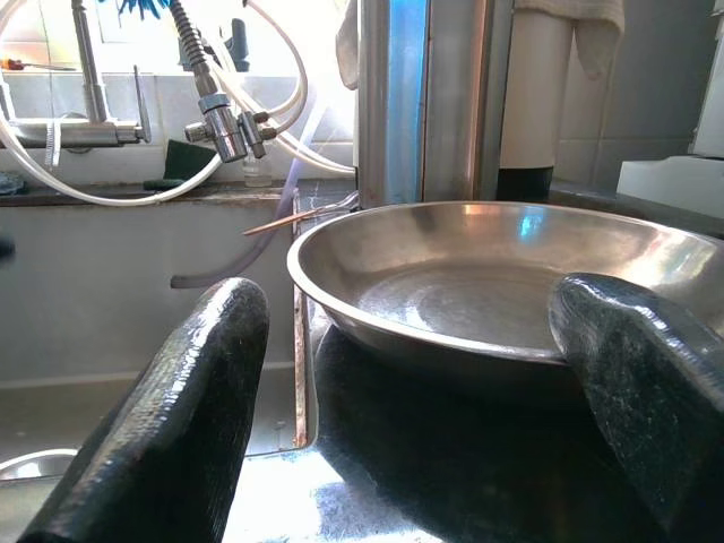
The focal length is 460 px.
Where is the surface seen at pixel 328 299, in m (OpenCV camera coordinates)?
(-0.011, 0.008, 0.149)

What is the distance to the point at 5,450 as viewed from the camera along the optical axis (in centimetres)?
45.1

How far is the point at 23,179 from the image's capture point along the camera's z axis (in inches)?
19.55

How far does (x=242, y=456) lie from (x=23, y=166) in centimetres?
52.2

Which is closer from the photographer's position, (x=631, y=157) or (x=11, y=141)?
(x=11, y=141)

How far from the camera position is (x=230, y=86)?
44.3cm

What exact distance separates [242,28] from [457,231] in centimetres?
42.7

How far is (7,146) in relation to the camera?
0.46m

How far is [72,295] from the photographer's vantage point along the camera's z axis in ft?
1.71

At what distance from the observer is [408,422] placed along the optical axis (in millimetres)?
140

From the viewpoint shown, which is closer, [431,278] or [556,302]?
[556,302]

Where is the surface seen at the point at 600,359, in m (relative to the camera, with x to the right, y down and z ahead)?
(0.044, 0.016, 0.083)

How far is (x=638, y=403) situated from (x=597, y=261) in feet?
0.59

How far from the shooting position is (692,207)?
0.45m

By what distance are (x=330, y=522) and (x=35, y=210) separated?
52.6cm

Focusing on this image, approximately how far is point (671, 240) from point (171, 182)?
1.544ft

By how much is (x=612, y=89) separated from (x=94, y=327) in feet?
2.38

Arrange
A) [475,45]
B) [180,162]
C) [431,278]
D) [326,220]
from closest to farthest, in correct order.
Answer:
[431,278]
[475,45]
[326,220]
[180,162]

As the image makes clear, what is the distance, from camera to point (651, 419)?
7.0 cm

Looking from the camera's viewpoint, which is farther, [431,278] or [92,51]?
[92,51]

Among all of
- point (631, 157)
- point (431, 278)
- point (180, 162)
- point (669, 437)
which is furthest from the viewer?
point (631, 157)

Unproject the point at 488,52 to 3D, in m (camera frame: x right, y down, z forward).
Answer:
(0.088, -0.154, 0.311)

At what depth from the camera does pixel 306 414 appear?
14.7 cm
